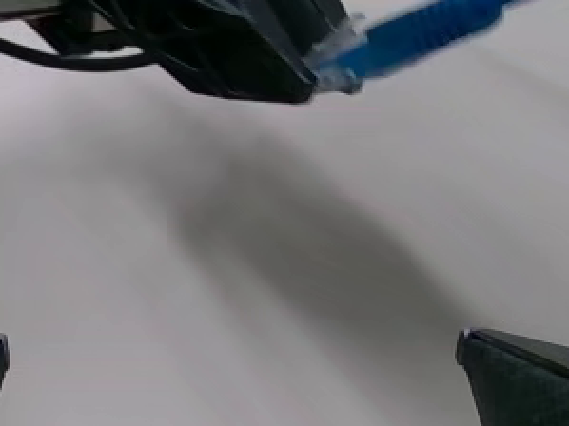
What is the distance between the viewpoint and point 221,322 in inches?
9.82

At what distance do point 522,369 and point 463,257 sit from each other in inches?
6.46

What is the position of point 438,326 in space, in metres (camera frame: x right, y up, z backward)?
(0.045, -0.034, -0.232)

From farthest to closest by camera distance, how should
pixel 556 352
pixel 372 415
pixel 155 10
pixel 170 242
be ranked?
pixel 170 242 → pixel 372 415 → pixel 155 10 → pixel 556 352

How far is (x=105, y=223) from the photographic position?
302mm

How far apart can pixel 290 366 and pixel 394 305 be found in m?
0.038

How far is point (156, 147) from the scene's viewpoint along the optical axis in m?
0.333

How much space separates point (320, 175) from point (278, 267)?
1.87 inches

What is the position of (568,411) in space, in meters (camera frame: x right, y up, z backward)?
(0.029, -0.021, -0.080)

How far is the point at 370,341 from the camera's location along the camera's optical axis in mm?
232

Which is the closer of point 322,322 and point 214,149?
point 322,322

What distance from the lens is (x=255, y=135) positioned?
32.2cm

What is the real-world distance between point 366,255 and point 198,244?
6.3 centimetres

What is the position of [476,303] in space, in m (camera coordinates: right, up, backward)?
(0.057, -0.028, -0.237)

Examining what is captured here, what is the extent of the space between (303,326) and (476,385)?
0.464ft

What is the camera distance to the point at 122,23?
17.5cm

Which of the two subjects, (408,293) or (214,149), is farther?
(214,149)

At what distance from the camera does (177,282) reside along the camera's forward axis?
26.8cm

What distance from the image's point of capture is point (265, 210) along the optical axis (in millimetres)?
287

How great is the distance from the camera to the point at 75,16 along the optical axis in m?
0.203

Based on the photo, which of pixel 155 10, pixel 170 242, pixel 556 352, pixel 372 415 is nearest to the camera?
pixel 556 352

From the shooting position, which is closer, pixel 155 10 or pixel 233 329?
pixel 155 10

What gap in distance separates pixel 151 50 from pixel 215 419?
0.110 meters
